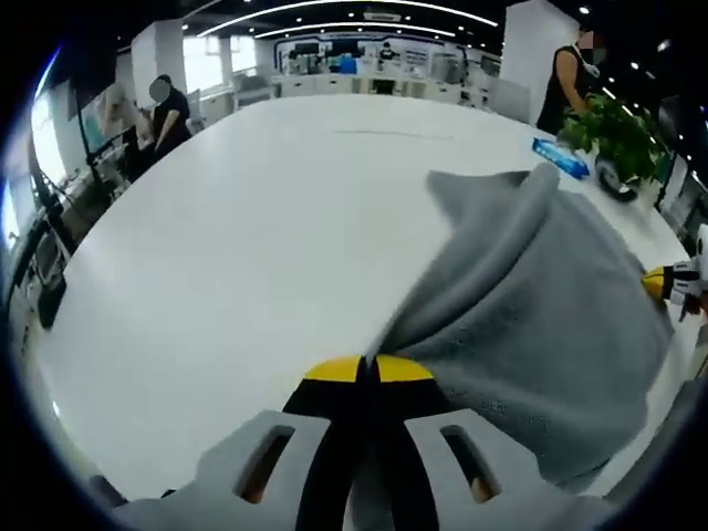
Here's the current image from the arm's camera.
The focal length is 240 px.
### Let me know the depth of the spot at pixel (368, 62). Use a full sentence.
From the viewpoint of this photo, the spot at pixel (368, 62) is 2243mm away.

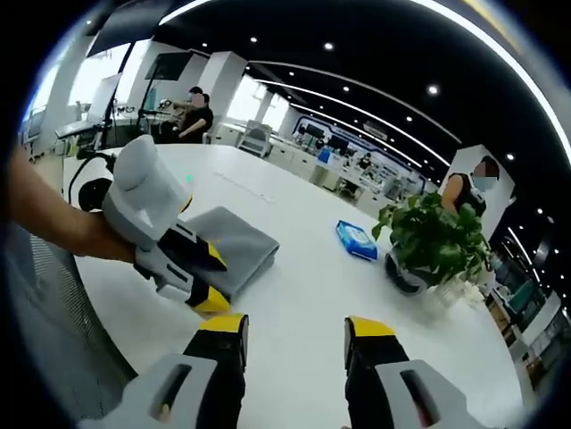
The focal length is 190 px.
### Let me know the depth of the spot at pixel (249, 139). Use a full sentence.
From the viewpoint of this photo, the spot at pixel (249, 139) is 2788mm away.

